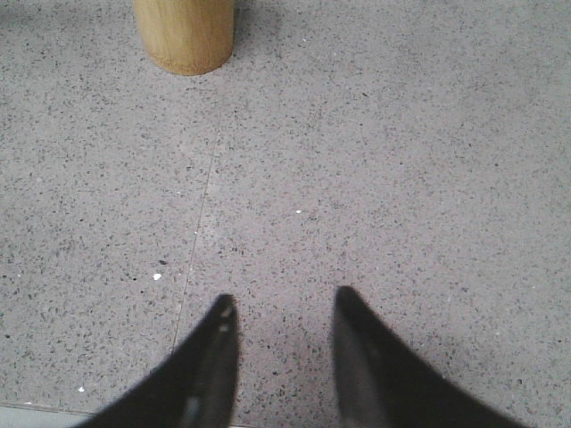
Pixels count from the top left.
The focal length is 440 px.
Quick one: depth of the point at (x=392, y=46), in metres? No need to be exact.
0.42 metres
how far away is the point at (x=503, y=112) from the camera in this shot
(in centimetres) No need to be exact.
40 centimetres
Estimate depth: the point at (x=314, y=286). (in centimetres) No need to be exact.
31 centimetres
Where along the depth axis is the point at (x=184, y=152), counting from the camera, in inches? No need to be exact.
14 inches
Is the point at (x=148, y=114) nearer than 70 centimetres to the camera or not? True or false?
true
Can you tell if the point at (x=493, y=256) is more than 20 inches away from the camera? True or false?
false
